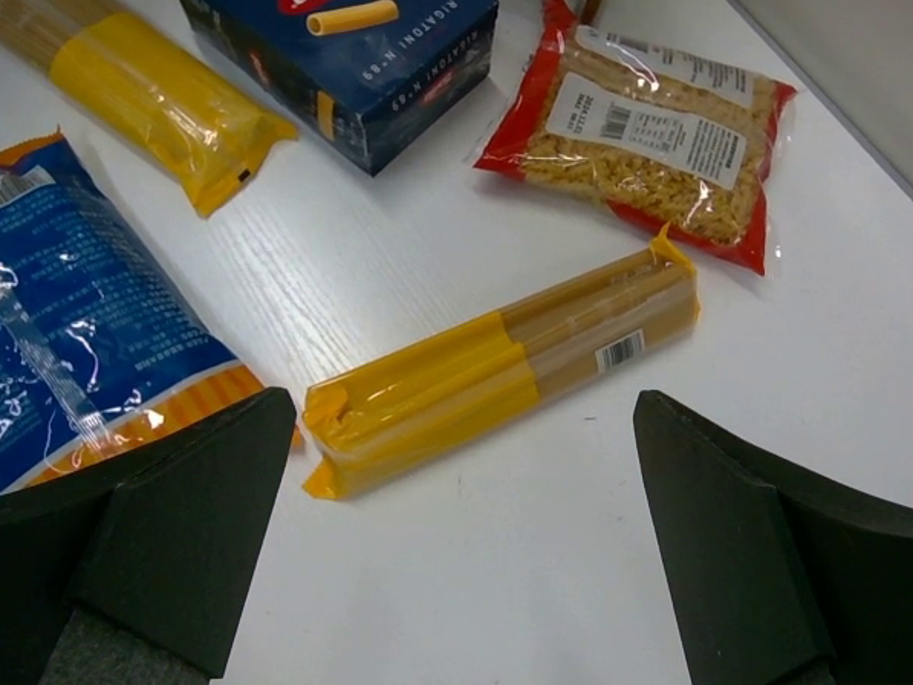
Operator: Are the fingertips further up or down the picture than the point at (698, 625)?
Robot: up
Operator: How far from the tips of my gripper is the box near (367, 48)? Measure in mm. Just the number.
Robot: 326
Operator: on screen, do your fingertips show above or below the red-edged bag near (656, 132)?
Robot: below
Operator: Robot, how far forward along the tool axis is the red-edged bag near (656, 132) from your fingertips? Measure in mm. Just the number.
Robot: 300
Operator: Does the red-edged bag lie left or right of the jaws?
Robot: right
